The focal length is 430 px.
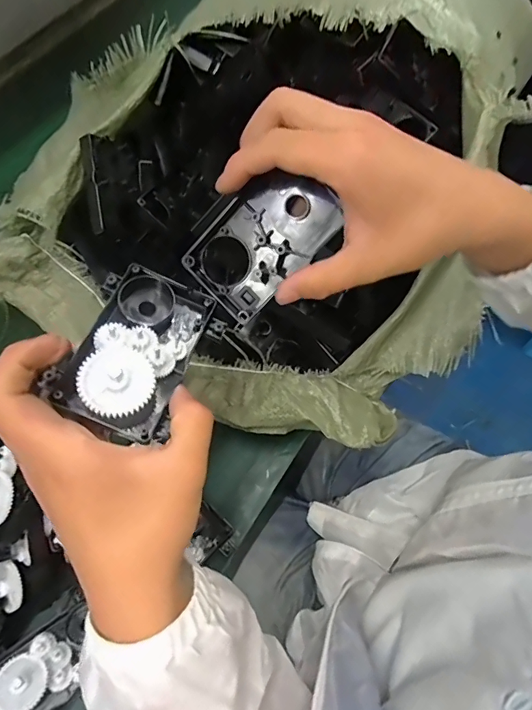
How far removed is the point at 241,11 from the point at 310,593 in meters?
0.651

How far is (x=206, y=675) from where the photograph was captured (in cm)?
22.3

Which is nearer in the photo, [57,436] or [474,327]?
[57,436]

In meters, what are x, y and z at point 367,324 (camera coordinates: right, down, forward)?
(0.101, -0.030, 0.429)

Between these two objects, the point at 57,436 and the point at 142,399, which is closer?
the point at 57,436

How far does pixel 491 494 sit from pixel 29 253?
49.6 cm

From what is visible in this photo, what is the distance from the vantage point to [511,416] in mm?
1135

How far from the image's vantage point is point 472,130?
15.17 inches

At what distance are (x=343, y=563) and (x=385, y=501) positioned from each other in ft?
0.284

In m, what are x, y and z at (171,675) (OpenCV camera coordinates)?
(-0.047, 0.159, 0.215)

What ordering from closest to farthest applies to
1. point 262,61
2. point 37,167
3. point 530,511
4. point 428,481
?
point 530,511 → point 262,61 → point 428,481 → point 37,167

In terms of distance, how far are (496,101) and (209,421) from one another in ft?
1.208

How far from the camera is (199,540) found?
41.6cm

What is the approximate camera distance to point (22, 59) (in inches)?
31.98

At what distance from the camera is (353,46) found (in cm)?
39.7

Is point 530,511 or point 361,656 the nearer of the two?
point 530,511

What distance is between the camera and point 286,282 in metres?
0.269

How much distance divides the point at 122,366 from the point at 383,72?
1.143ft

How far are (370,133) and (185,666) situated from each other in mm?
289

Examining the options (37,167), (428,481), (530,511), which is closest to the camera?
(530,511)

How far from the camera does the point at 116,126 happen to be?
47.9cm

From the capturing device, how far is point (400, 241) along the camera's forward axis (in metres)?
0.242

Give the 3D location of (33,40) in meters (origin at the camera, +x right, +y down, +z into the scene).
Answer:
(-0.440, -0.594, 0.817)
